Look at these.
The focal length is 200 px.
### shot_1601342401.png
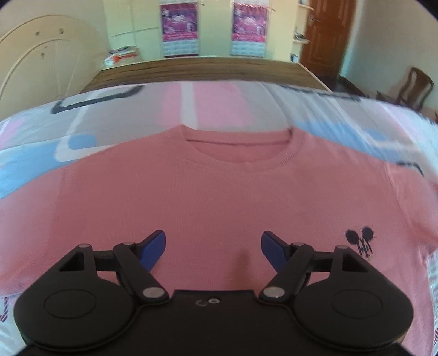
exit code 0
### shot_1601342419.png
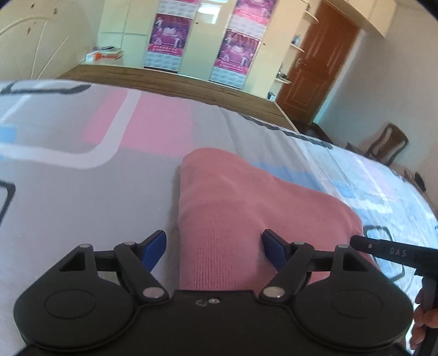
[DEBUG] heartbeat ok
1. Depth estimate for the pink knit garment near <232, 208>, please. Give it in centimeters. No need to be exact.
about 15 cm
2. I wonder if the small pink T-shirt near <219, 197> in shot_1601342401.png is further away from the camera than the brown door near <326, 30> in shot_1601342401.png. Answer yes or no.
no
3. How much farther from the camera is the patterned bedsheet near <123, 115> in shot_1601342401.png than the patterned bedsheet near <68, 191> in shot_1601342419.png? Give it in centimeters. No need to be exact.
15 cm
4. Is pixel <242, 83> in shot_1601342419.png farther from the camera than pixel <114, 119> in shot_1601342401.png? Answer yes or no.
yes
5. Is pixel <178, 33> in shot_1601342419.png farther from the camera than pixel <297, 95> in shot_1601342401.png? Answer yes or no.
yes
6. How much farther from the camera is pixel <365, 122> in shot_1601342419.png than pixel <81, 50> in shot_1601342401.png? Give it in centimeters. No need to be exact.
101 cm
